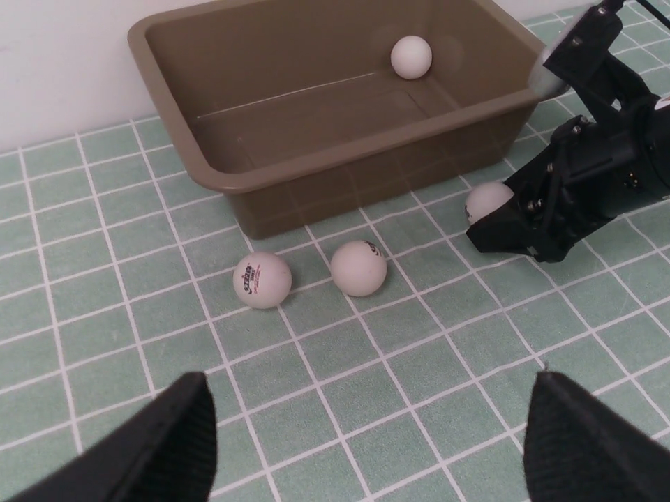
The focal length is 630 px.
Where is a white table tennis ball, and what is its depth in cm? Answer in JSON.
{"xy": [356, 262], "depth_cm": 42.7}
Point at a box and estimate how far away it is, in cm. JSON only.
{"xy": [310, 134], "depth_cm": 56.8}
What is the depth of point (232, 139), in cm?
56.0
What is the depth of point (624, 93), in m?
0.372
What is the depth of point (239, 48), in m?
0.558
